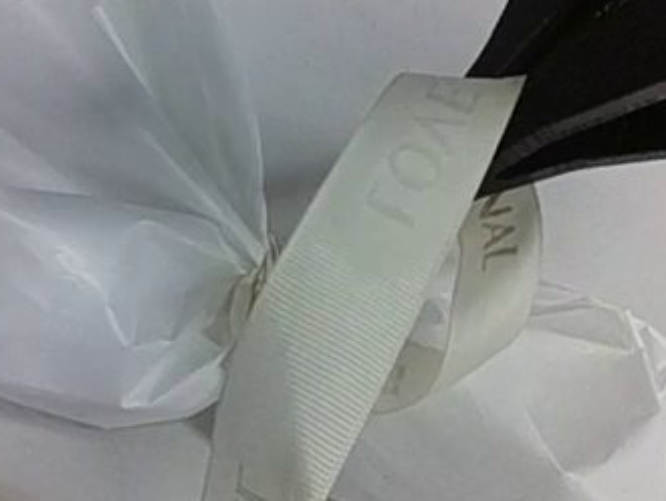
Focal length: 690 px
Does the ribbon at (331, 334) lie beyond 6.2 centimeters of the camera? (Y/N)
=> Y
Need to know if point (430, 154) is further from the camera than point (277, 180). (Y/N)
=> N
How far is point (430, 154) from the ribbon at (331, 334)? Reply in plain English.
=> Roughly 4 centimeters in a straight line.
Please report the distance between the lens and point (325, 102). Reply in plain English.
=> Its depth is about 31 centimeters.
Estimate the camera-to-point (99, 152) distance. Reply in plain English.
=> Somewhere near 18 centimeters.
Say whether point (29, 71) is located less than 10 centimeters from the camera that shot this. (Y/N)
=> N
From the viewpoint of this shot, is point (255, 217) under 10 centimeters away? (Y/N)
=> N
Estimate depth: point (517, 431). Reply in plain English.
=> Maybe 17 centimeters.
